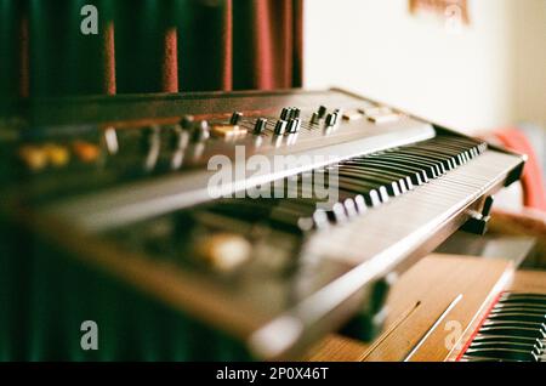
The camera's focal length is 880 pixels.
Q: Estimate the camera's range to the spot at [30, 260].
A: Roughly 65.3 cm
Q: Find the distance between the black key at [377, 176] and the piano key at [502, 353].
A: Roughly 28.0 cm
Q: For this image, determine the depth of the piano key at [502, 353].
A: Roughly 101.4 cm
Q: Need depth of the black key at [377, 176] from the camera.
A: Roughly 90.2 cm
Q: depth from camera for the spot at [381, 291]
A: Roughly 72.9 cm
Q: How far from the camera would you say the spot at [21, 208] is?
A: Roughly 65.4 cm
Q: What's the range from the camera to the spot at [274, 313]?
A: Roughly 62.3 cm
